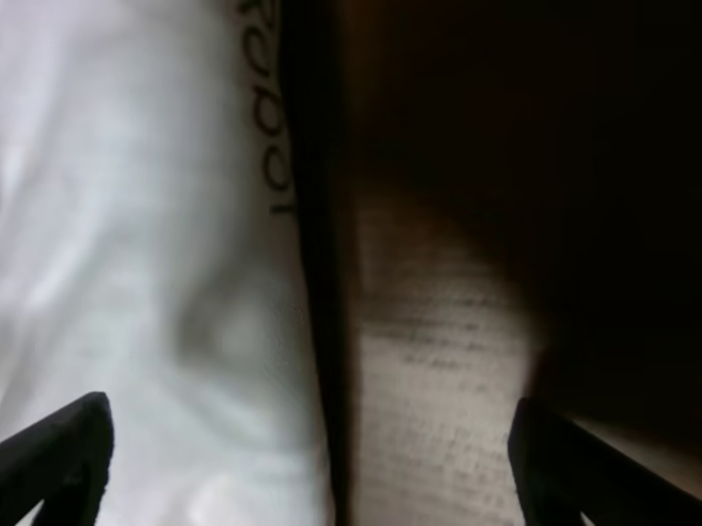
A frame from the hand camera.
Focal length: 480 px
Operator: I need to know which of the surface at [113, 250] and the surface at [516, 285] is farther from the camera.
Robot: The surface at [113, 250].
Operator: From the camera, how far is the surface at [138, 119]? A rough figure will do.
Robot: 115 mm.
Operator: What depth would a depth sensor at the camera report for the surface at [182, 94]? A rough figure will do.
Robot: 107 mm.
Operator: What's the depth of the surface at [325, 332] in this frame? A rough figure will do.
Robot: 117 mm.
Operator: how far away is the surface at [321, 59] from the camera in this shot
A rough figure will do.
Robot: 102 mm.
